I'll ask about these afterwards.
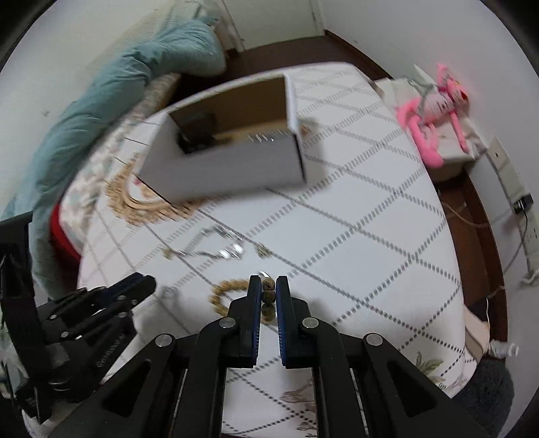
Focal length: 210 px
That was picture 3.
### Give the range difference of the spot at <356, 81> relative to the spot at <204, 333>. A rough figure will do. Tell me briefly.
Something like 8 in.

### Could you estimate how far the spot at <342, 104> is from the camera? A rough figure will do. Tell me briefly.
About 10 in.

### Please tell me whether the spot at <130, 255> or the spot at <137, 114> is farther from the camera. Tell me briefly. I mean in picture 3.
The spot at <137, 114>, it's more distant.

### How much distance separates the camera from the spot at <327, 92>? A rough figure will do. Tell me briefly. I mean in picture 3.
About 11 in.

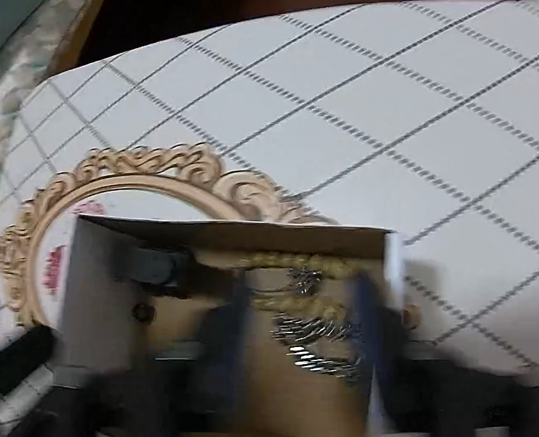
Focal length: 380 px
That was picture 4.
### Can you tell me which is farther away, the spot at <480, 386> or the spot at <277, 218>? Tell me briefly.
My answer is the spot at <277, 218>.

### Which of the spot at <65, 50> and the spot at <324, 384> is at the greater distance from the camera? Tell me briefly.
The farther one is the spot at <65, 50>.

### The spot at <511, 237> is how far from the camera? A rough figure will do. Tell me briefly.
Around 7 in.

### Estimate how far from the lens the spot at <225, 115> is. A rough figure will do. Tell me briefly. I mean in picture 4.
Approximately 10 in.

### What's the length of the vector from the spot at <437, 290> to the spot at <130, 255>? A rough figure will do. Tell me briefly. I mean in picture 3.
I get 14 in.

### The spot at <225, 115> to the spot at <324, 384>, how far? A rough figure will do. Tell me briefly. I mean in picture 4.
They're about 8 in apart.

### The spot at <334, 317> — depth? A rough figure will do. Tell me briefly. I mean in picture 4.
Roughly 8 in.

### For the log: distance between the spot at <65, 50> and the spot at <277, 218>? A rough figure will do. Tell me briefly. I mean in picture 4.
Estimated: 19 in.

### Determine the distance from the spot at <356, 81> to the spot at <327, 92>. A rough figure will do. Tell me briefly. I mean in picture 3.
Looks like 3 in.

